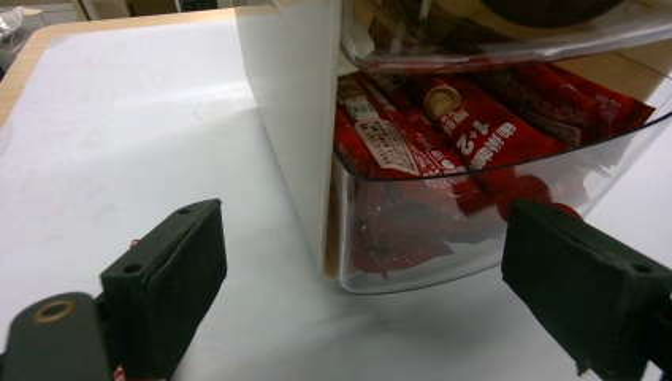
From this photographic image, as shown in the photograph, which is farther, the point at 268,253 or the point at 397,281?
the point at 268,253

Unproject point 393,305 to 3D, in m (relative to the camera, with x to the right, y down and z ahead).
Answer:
(0.024, 0.048, 0.145)

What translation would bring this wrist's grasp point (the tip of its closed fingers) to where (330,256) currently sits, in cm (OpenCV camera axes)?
(-1.2, 1.6, 0.7)

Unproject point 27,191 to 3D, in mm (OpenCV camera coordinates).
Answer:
(-164, 0, 182)

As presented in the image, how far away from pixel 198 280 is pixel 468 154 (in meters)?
0.099

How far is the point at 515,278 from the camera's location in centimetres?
8.9

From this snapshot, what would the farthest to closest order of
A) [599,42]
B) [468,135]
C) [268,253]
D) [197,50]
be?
[197,50] > [268,253] > [468,135] > [599,42]

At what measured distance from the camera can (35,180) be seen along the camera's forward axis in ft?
0.615

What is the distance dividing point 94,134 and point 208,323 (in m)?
0.156

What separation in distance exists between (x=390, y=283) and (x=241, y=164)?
11.4cm

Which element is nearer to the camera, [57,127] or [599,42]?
[599,42]

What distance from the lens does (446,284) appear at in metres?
0.152

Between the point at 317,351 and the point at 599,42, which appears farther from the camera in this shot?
the point at 317,351

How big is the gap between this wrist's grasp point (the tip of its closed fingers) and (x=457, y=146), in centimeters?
4.7

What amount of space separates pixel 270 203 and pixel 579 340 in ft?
0.463

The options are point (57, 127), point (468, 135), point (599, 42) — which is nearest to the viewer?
point (599, 42)

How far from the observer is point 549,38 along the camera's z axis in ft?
0.261

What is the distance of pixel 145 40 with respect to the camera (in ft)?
1.005

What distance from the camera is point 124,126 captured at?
0.727ft

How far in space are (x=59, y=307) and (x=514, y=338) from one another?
0.147 meters

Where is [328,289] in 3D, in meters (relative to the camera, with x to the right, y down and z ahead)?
(-0.003, 0.043, 0.149)

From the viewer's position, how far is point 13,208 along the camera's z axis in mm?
174

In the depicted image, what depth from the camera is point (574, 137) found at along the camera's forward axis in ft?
0.405

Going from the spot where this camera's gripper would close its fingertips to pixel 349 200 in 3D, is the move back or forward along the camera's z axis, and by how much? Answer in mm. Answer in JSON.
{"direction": "back", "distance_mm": 34}

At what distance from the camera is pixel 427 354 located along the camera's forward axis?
13.2cm

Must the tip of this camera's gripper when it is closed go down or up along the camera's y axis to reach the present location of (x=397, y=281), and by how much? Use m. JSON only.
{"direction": "down", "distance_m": 0.028}

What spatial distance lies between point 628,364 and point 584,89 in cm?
10.0
